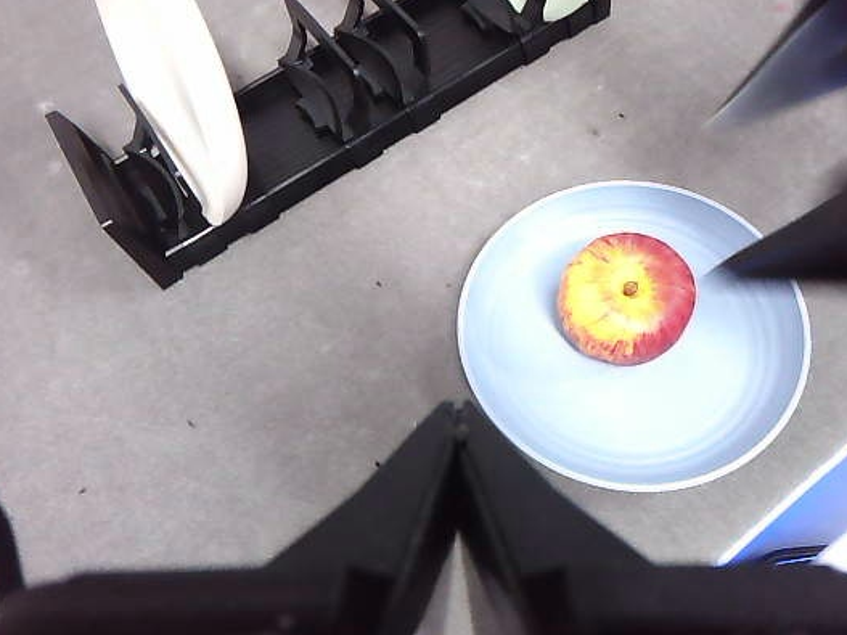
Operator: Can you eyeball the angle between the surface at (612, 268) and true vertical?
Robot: 84°
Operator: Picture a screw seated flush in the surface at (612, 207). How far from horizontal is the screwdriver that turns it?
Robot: 62°
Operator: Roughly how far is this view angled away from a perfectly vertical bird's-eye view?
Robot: 28°
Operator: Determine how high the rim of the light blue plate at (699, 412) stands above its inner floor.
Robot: 1.6 centimeters
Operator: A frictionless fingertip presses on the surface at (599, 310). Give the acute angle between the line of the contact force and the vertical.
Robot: 27°
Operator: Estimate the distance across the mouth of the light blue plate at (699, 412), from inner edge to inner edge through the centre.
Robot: 18.7 centimeters
